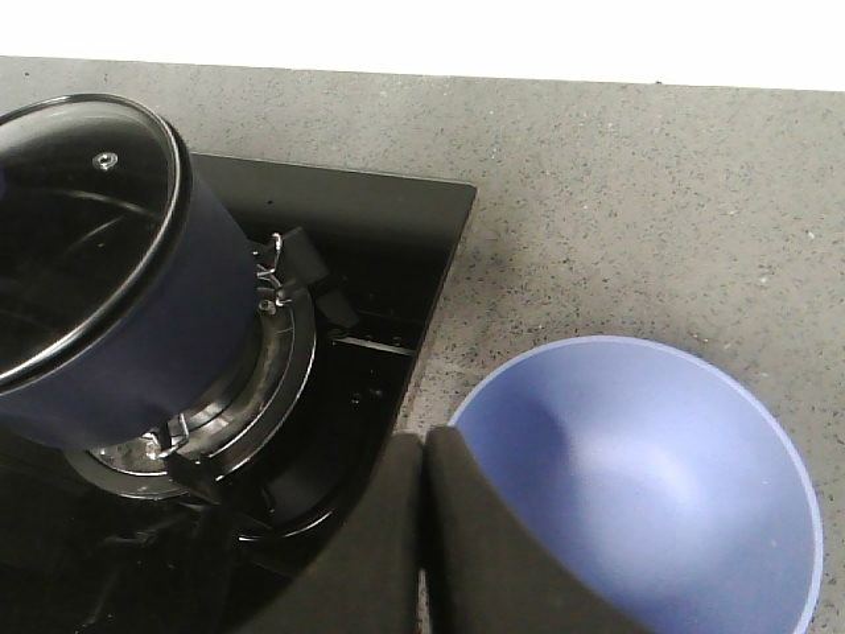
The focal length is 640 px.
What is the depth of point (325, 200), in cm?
46.3
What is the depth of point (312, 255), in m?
0.390
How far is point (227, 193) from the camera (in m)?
0.487
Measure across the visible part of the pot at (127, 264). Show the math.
Real size ≈ 16.7 cm
Edges: (128, 101), (128, 439)
Size in pixels = 439 − 101 = 338 px
